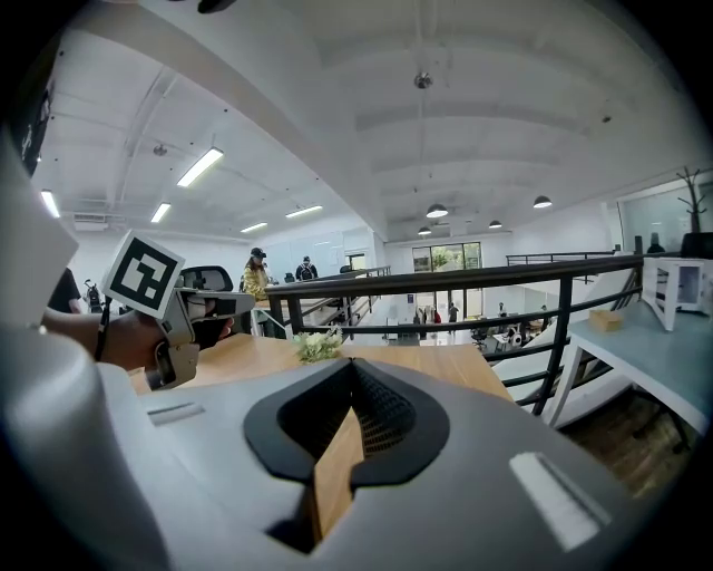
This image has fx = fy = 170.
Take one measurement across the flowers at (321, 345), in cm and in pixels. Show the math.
Actual size ≈ 17.2 cm
Endpoints: (296, 349), (342, 342)
Size in pixels = sqrt((342 - 296)^2 + (349 - 342)^2) = 47 px
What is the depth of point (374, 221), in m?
4.279
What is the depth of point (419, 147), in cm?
312.7
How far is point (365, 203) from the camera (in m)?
3.343
